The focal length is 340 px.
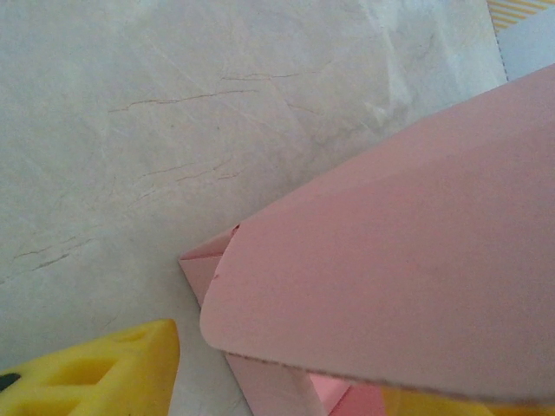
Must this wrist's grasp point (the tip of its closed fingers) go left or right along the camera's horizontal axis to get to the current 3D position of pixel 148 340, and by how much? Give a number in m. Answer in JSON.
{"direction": "left", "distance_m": 0.029}

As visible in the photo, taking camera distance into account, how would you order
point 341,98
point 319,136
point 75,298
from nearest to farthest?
point 75,298
point 319,136
point 341,98

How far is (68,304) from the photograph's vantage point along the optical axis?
102mm

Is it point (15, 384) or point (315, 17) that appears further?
point (315, 17)

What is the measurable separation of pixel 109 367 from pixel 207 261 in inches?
1.90

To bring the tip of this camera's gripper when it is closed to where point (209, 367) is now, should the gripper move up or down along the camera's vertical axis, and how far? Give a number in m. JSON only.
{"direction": "down", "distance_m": 0.024}

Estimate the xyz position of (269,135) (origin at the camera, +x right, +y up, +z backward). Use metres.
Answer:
(-0.002, 0.036, -0.167)

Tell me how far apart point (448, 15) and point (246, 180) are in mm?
363

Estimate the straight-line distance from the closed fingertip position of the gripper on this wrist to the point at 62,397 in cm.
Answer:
5.1

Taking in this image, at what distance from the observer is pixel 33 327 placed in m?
0.096

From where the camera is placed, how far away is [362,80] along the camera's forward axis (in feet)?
0.766

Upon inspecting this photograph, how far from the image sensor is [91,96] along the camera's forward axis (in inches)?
4.58

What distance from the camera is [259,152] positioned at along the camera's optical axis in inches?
6.36

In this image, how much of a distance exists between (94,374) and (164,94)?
4.04 inches

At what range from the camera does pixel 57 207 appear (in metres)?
0.104

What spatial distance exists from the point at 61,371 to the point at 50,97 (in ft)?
0.279

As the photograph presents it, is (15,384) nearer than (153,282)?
Yes

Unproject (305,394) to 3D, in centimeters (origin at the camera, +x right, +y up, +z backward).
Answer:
(1.1, -6.0, -10.9)

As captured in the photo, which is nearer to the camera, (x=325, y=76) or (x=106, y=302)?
(x=106, y=302)

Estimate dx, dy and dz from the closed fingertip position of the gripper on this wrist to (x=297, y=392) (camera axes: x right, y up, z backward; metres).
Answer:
(0.007, -0.024, -0.017)

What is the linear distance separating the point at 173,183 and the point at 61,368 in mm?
76

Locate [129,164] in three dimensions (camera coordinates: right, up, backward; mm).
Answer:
(-51, 16, -121)

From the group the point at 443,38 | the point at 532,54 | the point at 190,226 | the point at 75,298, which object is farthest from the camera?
the point at 532,54

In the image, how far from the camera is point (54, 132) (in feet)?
0.352

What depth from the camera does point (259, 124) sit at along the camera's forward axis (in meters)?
0.165

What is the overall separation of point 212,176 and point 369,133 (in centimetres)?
12.9

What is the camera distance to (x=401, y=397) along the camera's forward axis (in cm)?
7.5
